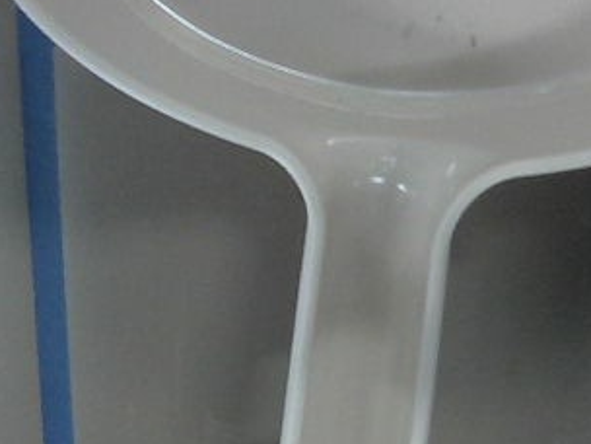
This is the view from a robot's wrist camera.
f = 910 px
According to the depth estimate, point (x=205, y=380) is 274 millimetres from the camera.
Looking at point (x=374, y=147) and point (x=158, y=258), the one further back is point (x=158, y=258).
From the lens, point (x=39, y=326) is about 276 millimetres away.
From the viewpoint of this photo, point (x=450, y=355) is 266 millimetres away.
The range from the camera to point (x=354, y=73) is 249 millimetres.
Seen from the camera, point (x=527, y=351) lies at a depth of 263 millimetres.
